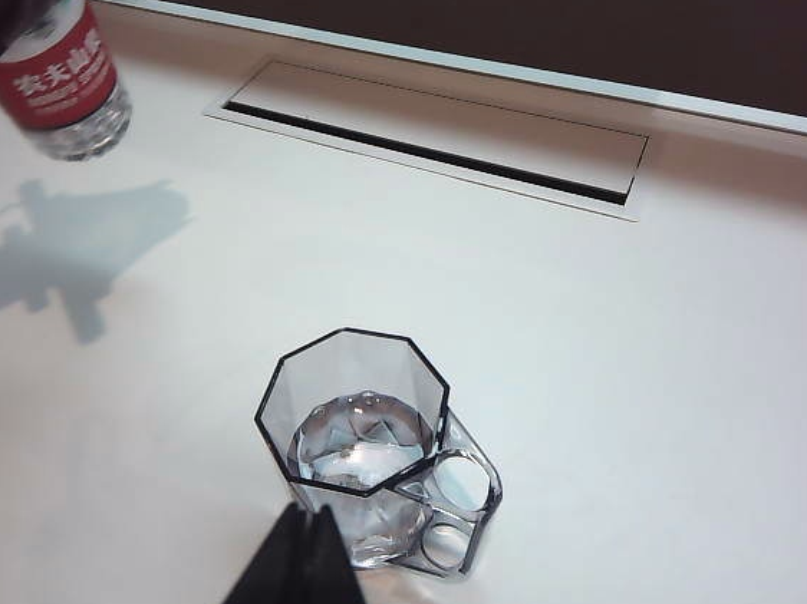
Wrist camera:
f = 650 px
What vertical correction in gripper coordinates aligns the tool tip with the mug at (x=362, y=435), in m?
Down by 0.172 metres.
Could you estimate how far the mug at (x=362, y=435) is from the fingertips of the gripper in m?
About 0.257 metres.
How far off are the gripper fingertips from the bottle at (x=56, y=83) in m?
About 0.316 metres.
